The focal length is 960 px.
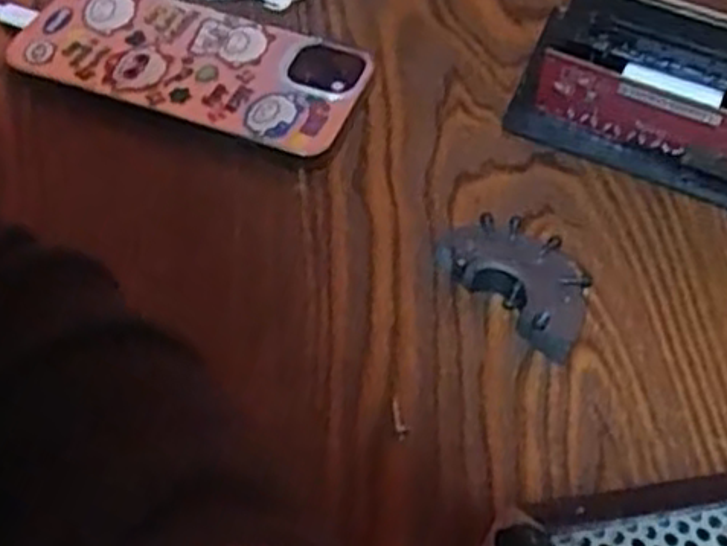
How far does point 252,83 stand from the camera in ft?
1.332

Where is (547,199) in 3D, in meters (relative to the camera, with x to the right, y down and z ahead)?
(0.072, -0.029, 0.382)

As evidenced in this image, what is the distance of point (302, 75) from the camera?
40.7 centimetres

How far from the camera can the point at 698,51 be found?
0.364m

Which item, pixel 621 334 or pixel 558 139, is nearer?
pixel 621 334

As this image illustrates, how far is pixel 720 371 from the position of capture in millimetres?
342

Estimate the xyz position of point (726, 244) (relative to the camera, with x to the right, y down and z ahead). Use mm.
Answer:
(136, -11, 369)

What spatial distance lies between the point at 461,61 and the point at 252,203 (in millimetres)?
131

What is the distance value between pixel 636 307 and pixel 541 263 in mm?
39

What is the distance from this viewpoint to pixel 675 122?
1.220ft

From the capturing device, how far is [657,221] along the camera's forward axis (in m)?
0.379

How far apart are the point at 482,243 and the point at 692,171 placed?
0.098 metres

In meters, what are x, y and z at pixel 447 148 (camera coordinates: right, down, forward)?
(0.035, -0.052, 0.406)

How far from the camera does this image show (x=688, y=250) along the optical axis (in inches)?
14.48

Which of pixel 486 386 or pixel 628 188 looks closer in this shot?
pixel 486 386

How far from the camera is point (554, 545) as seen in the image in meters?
0.184

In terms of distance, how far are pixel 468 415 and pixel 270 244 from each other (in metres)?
0.112

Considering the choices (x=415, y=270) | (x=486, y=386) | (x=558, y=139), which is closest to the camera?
(x=486, y=386)

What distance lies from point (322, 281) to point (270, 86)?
93 mm

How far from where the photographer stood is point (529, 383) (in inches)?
12.91

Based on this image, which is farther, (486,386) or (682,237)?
(682,237)

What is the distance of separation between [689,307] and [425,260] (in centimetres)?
9.6

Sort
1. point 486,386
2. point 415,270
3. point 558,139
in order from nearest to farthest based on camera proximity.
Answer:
point 486,386 → point 415,270 → point 558,139
